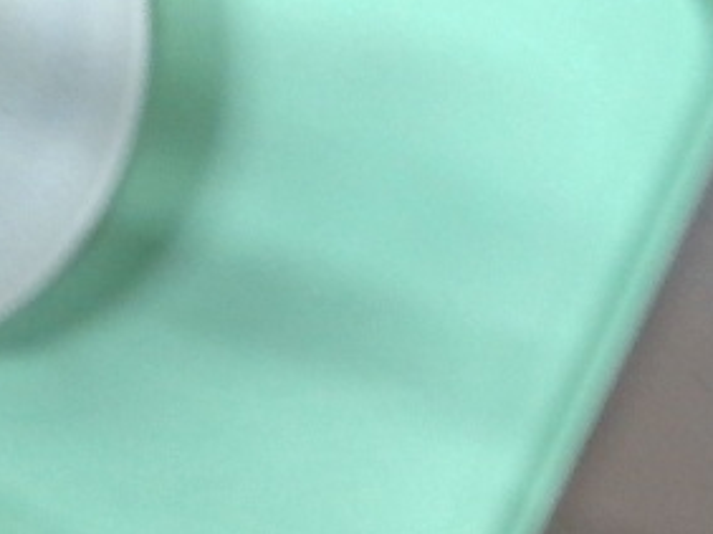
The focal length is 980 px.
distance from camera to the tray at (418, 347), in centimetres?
28.8
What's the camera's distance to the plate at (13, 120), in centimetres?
29.4
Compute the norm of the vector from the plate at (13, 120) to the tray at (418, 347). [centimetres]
14.0
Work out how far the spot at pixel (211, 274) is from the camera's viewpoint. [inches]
11.7
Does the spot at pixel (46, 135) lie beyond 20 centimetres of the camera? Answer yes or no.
yes
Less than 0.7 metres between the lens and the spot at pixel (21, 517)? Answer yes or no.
yes
